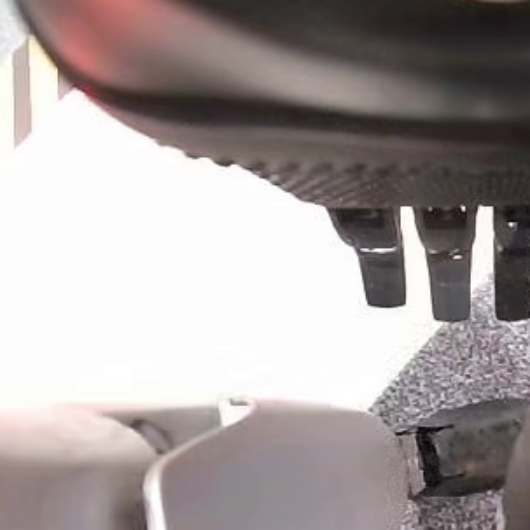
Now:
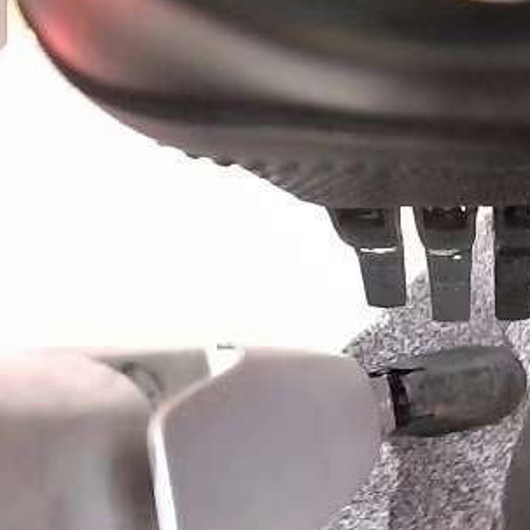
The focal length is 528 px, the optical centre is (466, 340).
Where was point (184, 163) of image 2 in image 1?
[205, 237]
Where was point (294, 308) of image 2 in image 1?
[318, 371]
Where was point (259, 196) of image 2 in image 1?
[279, 263]
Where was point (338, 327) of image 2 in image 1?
[363, 387]
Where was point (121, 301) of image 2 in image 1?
[149, 377]
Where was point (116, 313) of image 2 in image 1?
[144, 389]
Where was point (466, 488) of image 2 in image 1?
out of view
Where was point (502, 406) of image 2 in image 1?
out of view
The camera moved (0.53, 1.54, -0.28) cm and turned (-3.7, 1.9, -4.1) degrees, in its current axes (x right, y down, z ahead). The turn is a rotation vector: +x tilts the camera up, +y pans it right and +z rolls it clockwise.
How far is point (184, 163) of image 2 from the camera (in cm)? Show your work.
Match in image 1: (205, 237)
Lens distortion: small
Corrected for the turn = (205, 237) rotated by (3.7, -1.9, 4.1) degrees = (188, 179)
Parallax in y = 179 − 163 = 16 px
Pixels from centre = 179 − 340 = -161 px
Depth = (focal length × move down − pixels from centre × move ahead) ÷ parallax = (528 × 1.54 − (-161) × (-0.28)) ÷ 16 = (813.12 − 45.08) ÷ 16 = 768.04 ÷ 16 = 48.0 cm
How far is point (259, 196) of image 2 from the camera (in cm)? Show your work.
Match in image 1: (279, 263)
Lens distortion: small
Corrected for the turn = (279, 263) rotated by (3.7, -1.9, 4.1) degrees = (264, 212)
Parallax in y = 212 − 196 = 16 px
Pixels from centre = 212 − 340 = -128 px
Depth = (focal length × move down − pixels from centre × move ahead) ÷ parallax = (528 × 1.54 − (-128) × (-0.28)) ÷ 16 = (813.12 − 35.84) ÷ 16 = 777.28 ÷ 16 = 48.6 cm
